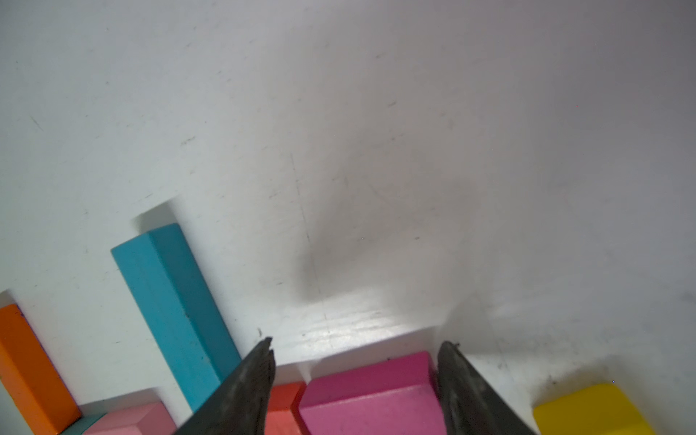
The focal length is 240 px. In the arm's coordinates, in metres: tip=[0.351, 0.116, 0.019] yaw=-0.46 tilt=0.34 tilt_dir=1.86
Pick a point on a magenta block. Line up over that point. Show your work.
Magenta block: pixel (377, 398)
Where the gripper would land: (354, 334)
Offset right in the image ≈ 0.012 m
Offset up in the image ≈ -0.014 m
Image right, in the arm's axes = (cos(yaw), sin(yaw)) = (cos(-0.46), sin(-0.46)) = (0.896, -0.444)
Image up, in the arm's axes = (-sin(yaw), cos(yaw)) = (0.444, 0.896)
Move = offset right × image right + offset up × image up = 0.012 × (0.896, -0.444) + (-0.014) × (0.444, 0.896) = (0.005, -0.018) m
Goal = tip + move = (0.351, 0.116) + (0.005, -0.018) = (0.356, 0.098) m
Distance to move = √(0.005² + (-0.018)²) = 0.019 m
Already lined up (within 0.02 m)? 0.019 < 0.02, so yes
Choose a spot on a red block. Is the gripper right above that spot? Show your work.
Red block: pixel (286, 407)
Where the gripper would land: (354, 334)
Offset right in the image ≈ -0.027 m
Offset up in the image ≈ -0.029 m
Image right, in the arm's axes = (cos(yaw), sin(yaw)) = (cos(-0.46), sin(-0.46)) = (0.896, -0.444)
Image up, in the arm's axes = (-sin(yaw), cos(yaw)) = (0.444, 0.896)
Move = offset right × image right + offset up × image up = -0.027 × (0.896, -0.444) + (-0.029) × (0.444, 0.896) = (-0.037, -0.014) m
Goal = tip + move = (0.351, 0.116) + (-0.037, -0.014) = (0.314, 0.102) m
Distance to move = √((-0.037)² + (-0.014)²) = 0.040 m
Lined up (within 0.02 m)? 0.040 ≥ 0.02, so no
